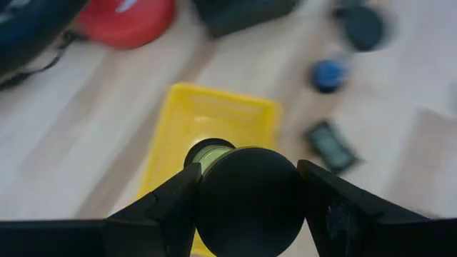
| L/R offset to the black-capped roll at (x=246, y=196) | 4 mm left |
